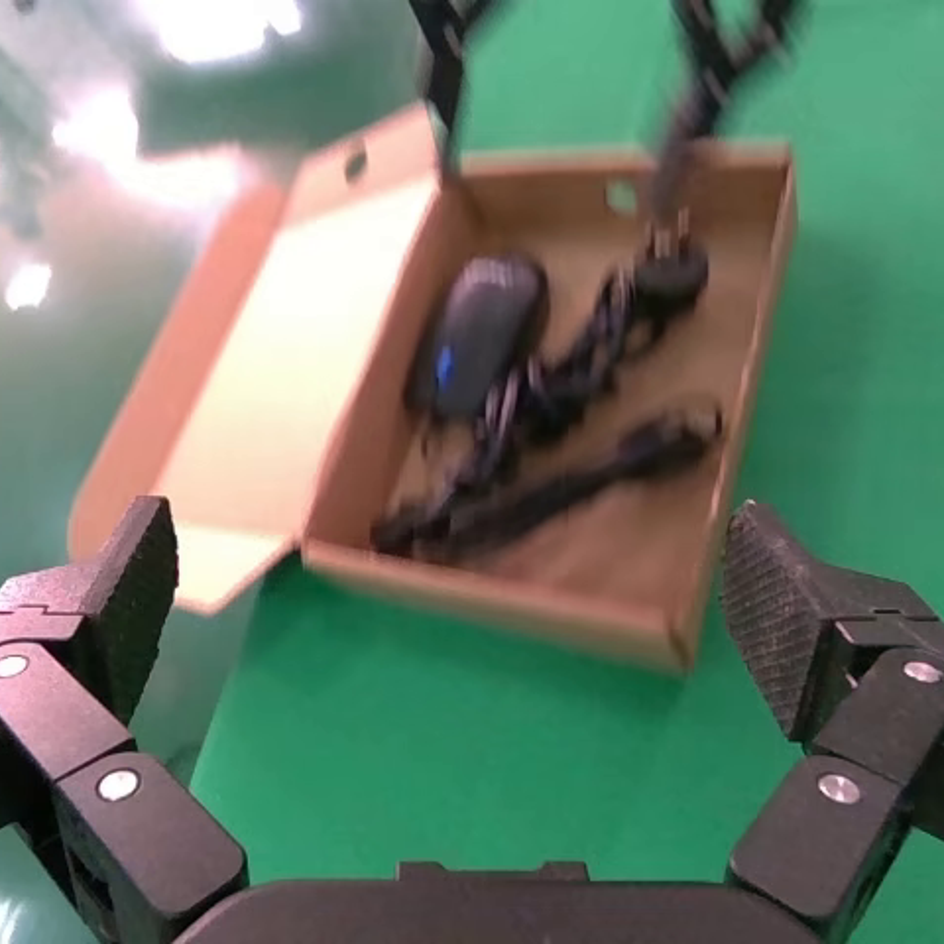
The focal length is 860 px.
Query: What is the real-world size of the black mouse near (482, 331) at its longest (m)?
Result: 0.100 meters
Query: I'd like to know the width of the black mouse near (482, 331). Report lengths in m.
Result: 0.053 meters
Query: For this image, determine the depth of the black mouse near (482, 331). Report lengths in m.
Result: 0.452 meters
